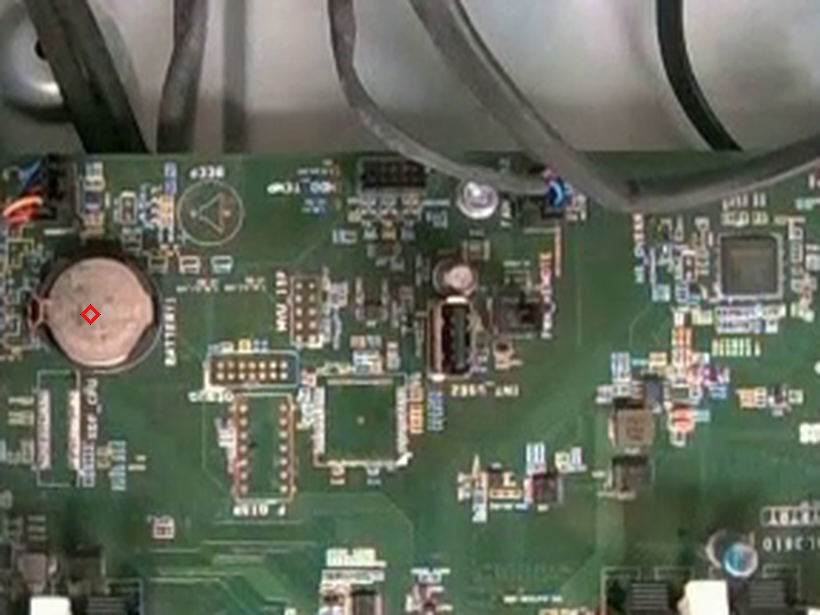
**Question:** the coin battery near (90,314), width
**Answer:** 2.2 cm

